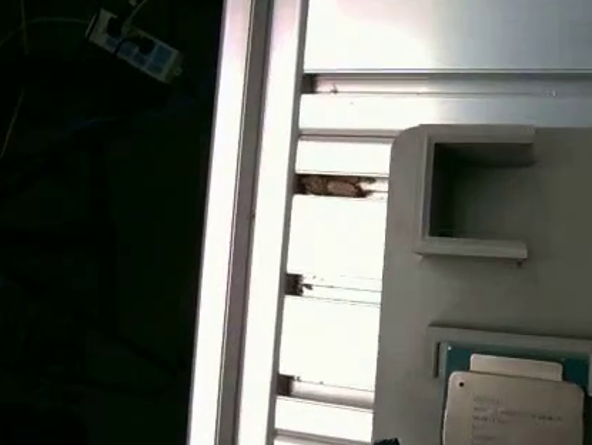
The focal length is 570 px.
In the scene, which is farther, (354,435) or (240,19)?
(240,19)

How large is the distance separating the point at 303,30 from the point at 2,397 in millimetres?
1324

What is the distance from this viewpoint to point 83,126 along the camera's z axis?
1247mm

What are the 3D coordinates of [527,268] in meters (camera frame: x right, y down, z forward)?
(0.079, 0.016, 0.189)

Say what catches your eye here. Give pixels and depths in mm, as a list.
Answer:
- flat pale-silver square cpu (511, 428): 173 mm

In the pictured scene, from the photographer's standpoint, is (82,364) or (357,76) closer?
(357,76)

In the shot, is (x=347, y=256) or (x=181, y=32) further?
(x=181, y=32)

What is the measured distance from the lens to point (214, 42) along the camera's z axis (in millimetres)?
1167

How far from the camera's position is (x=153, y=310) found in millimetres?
1162

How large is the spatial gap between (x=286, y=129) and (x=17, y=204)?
4.025 ft

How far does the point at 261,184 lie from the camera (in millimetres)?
230

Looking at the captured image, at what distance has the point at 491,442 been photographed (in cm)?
17.5

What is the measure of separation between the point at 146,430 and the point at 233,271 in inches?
41.26

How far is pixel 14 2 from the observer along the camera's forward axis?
134.0cm

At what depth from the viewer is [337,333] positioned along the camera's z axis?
215 millimetres

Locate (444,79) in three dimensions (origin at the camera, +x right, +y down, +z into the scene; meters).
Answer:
(0.056, -0.053, 0.211)

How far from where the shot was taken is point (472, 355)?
18.1 cm

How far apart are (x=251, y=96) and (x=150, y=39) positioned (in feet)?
3.51
